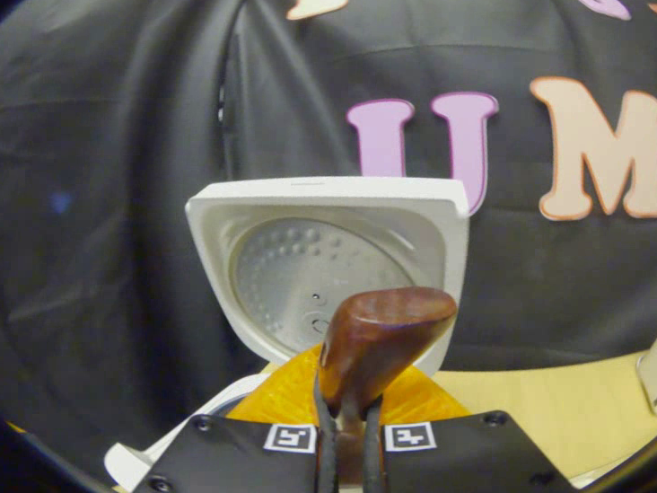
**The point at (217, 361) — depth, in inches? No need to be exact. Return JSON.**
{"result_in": 27}

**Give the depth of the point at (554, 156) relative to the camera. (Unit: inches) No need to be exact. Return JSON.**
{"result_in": 15}

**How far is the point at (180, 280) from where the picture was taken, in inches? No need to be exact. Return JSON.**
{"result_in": 24}

